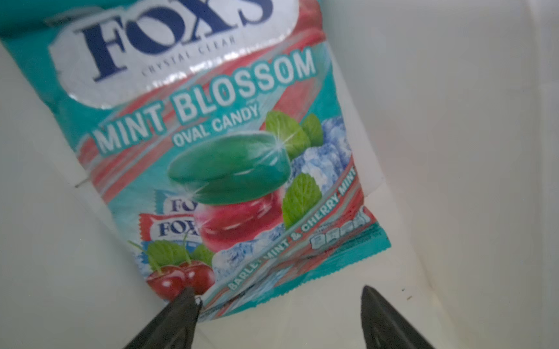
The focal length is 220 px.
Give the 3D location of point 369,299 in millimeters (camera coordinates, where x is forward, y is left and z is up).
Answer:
(85, -35, -46)

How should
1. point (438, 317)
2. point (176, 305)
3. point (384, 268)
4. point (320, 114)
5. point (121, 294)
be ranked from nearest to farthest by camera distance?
point (176, 305) < point (320, 114) < point (121, 294) < point (384, 268) < point (438, 317)

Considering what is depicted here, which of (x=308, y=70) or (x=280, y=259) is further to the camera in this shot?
(x=280, y=259)

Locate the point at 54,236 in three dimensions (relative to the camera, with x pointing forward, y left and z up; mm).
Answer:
(117, 121, -31)

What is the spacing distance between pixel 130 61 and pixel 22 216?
0.331ft

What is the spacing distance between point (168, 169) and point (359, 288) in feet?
0.525

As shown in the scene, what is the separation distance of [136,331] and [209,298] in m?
0.063

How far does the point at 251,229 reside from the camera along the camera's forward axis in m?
0.113

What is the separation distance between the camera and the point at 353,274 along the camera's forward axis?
0.166 metres

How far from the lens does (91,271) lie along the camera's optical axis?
0.409 feet

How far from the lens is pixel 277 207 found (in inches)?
4.39

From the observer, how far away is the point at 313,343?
0.171 metres

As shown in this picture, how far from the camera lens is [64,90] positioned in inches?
3.25

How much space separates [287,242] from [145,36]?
108 mm

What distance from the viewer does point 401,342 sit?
6.4 centimetres

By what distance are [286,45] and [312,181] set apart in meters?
0.060

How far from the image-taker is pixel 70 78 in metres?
0.082

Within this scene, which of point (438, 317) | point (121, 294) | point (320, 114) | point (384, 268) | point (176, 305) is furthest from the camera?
point (438, 317)

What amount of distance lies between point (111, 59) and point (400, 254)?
0.696 feet

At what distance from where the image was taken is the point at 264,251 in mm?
118

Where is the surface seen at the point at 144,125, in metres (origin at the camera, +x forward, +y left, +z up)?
(0.089, 0.055, 0.019)

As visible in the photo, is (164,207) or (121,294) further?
(121,294)
